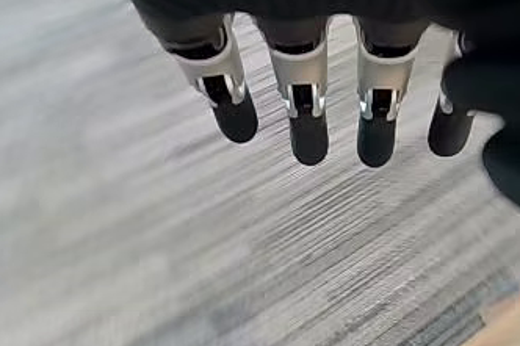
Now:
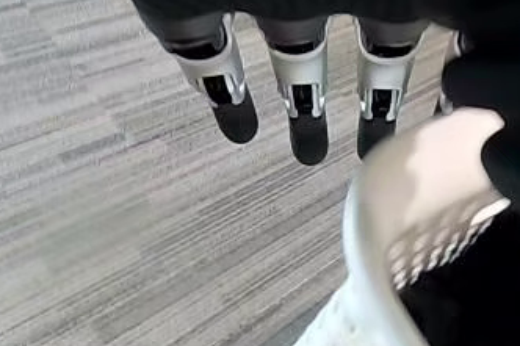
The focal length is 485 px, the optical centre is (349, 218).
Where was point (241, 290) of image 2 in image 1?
[347, 287]
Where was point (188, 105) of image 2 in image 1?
hidden
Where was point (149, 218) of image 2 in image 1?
[257, 212]
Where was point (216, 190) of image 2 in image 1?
[321, 183]
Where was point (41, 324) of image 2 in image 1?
[162, 315]
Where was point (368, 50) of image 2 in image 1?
on the gripper
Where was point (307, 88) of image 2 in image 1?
on the gripper
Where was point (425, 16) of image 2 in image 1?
on the gripper
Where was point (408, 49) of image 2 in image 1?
on the gripper
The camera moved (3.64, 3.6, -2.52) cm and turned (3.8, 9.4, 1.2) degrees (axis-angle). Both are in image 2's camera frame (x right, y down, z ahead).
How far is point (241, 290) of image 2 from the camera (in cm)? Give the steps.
In image 1: (347, 287)
Lens distortion: small
Corrected for the turn = (347, 287) rotated by (-3.8, -9.4, -1.2) degrees = (268, 322)
Disparity in y = 322 - 290 = 32 px
Pixels from centre = 322 - 218 = 104 px
Depth = (focal length · move down - pixels from centre · move ahead) / disparity = (485 · 3.6 - 104 · (-2.52)) / 32 = (1746 - (-262.08)) / 32 = 2008.08 / 32 = 62.8 cm
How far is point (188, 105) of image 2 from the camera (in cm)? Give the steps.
In image 1: hidden, so can't triangulate
Estimated depth ≈ 70.4 cm
